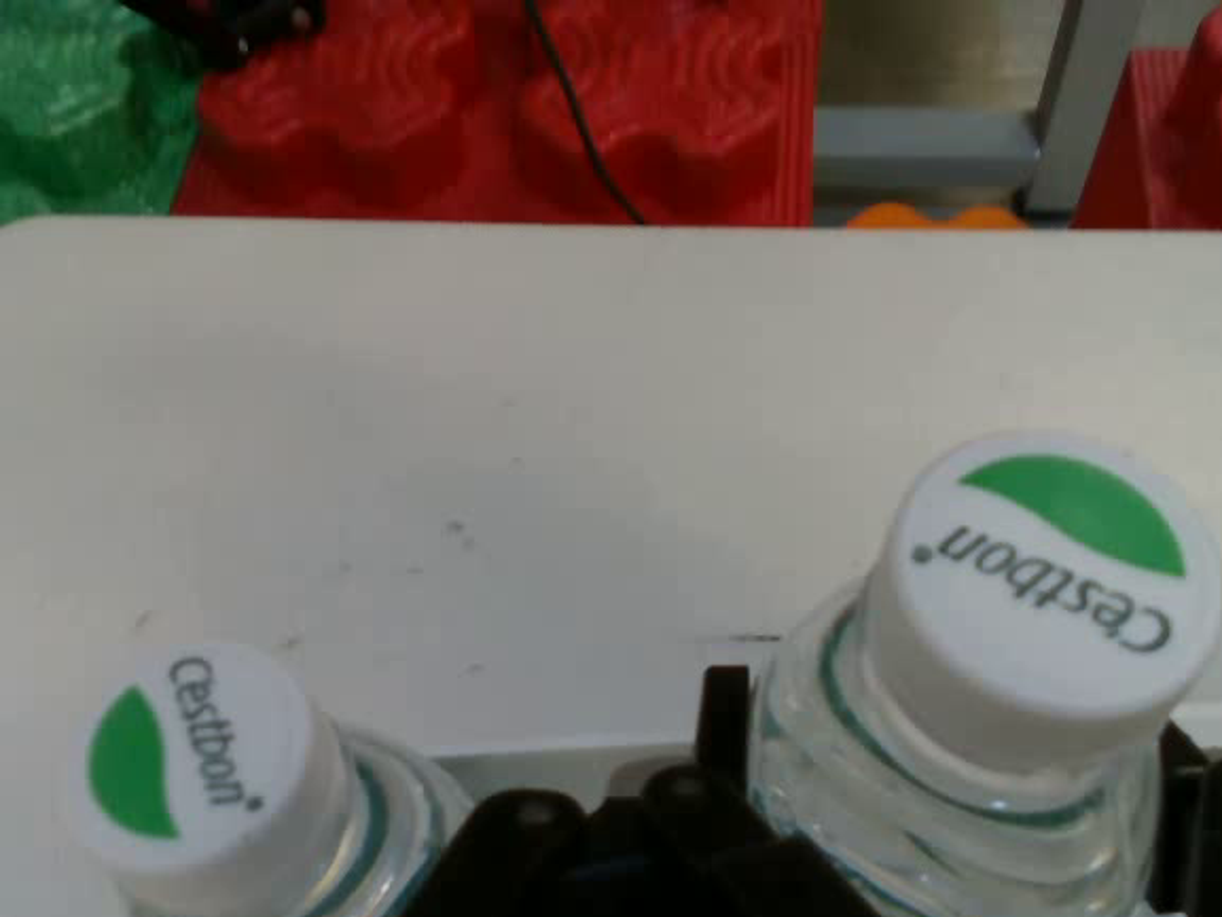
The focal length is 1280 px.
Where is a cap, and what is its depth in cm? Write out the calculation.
Pixel: (1047, 587)
Opposite edges: (949, 751), (1132, 458)
Span in the image = √((1132 − 949)² + (751 − 458)²) = 345 px
Physical span ≈ 3.8 cm
Depth = focal length × physical span / span in the image = 1280 × 3.8 / 345 = 14.1 cm
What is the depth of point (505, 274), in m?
0.46
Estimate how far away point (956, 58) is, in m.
1.36
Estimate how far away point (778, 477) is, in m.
0.41
